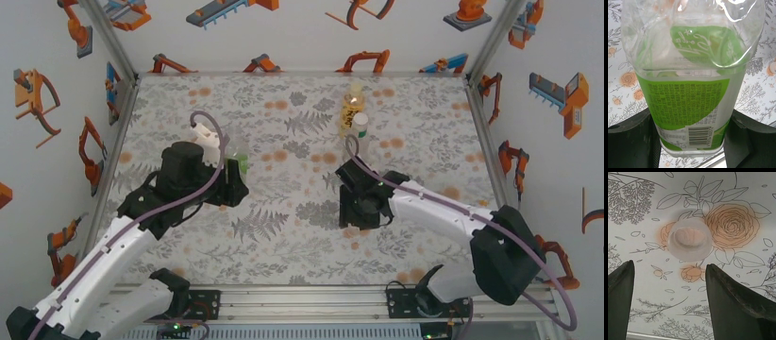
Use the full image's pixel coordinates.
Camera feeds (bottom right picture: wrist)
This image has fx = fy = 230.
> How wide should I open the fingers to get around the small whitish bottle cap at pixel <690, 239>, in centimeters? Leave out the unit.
3.3
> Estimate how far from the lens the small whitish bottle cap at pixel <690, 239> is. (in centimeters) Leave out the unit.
17.5
